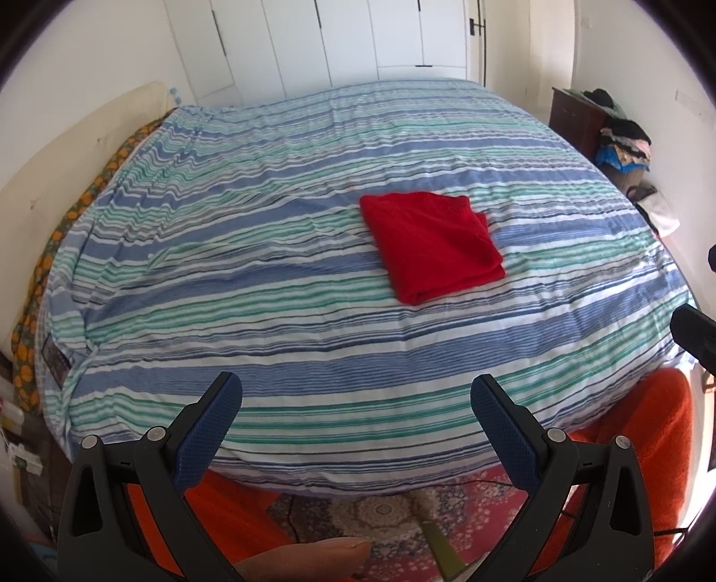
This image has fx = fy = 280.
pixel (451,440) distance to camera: 27 cm
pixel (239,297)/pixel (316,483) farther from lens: Pixel (239,297)
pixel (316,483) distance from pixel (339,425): 8 cm
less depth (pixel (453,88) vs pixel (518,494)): Pixel (518,494)
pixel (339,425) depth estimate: 30 cm
